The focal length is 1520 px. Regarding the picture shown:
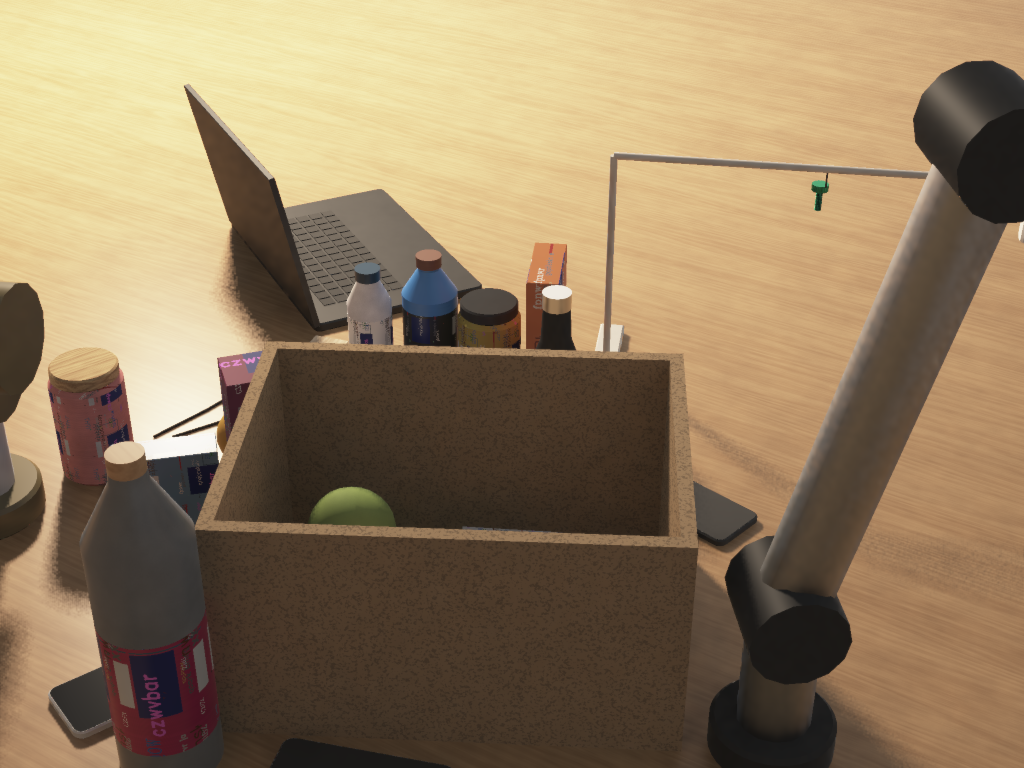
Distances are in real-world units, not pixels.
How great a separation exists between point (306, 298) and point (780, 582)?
2.882 ft

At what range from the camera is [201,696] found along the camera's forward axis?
1242 mm

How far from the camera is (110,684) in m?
1.224

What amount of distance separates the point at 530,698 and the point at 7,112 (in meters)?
1.695

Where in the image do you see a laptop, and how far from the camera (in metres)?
(316, 231), 2.144 metres

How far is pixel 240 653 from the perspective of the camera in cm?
127.8

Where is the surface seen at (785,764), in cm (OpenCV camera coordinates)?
(22.5, 31.3, 125.3)

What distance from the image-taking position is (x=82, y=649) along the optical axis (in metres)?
1.418

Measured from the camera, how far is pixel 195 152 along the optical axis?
2.412 meters

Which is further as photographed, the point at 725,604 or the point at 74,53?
the point at 74,53

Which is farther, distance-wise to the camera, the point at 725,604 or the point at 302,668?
the point at 725,604

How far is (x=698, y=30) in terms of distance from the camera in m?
2.919

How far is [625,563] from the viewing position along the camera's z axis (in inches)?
47.45

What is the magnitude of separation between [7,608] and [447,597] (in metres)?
0.495

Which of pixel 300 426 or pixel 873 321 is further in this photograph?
pixel 300 426

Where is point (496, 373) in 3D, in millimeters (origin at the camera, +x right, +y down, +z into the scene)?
(-15, -10, 1456)

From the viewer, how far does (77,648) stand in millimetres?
1419

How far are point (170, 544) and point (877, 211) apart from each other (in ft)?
4.548
